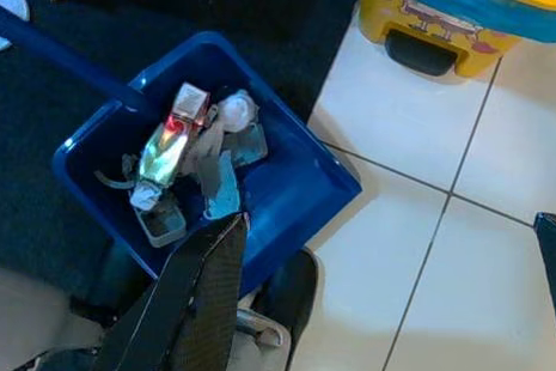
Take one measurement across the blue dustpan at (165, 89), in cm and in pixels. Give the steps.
Physical size ≈ 24.6 cm
Endpoints: (65, 183), (223, 37)
Apparent size = √((223 − 65)² + (183 − 37)²) = 215 px
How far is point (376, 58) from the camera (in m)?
0.707
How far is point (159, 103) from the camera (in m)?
0.582
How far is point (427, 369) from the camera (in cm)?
66.6
